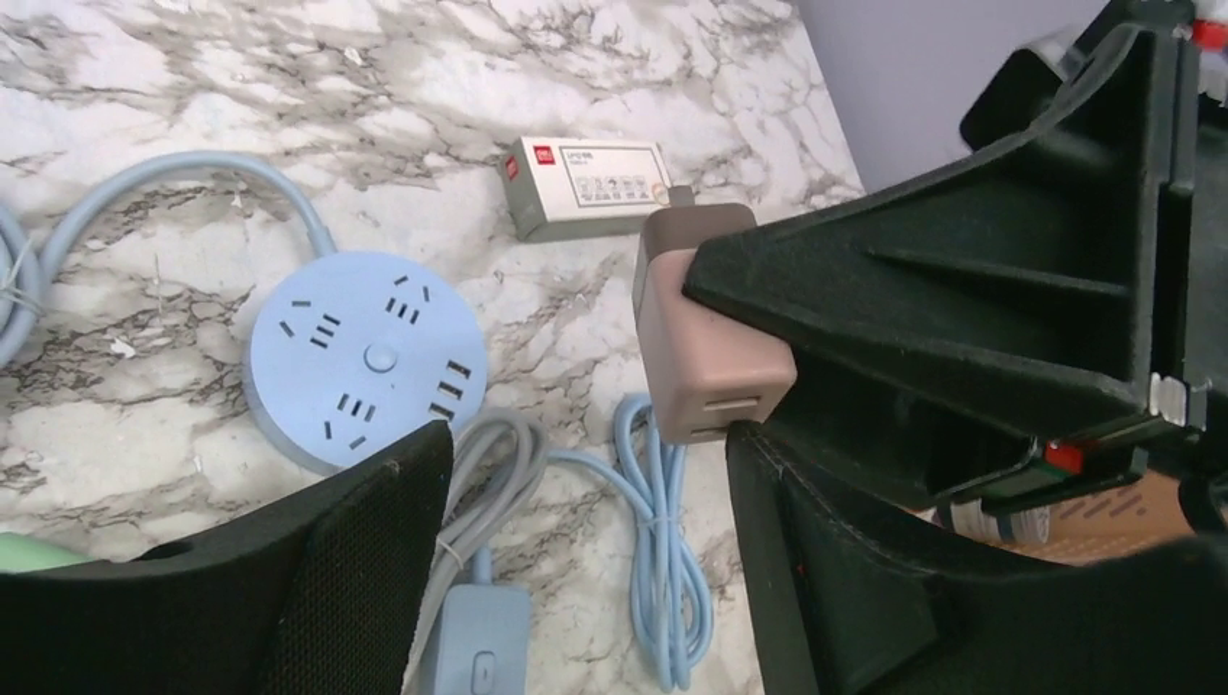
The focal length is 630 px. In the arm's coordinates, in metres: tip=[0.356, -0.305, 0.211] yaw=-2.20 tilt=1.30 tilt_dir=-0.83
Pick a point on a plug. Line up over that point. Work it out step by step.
Plug: pixel (475, 659)
Spot straight below the gripper: (589, 433)
Gap right in the picture: about 0.049 m (measured parallel to the ground, though from here the point appears left of the landing spot)
Gap up in the picture: about -0.064 m
Picture right, in the arm's axes = (cos(yaw), sin(yaw)) = (cos(-2.20), sin(-2.20)) = (-0.589, -0.808)
Picture up, in the arm's axes = (-sin(yaw), cos(yaw)) = (0.808, -0.589)
Move = gap right * picture right + gap up * picture up = 0.049 * (-0.589, -0.808) + (-0.064) * (0.808, -0.589) = (-0.081, -0.002) m
Goal = tip + move = (0.356, -0.305) + (-0.081, -0.002) = (0.275, -0.307) m
Distance to move = sqrt((-0.081)^2 + (-0.002)^2) = 0.081 m
Lined up to begin with (within 0.02 m)? 0.081 >= 0.02, so no
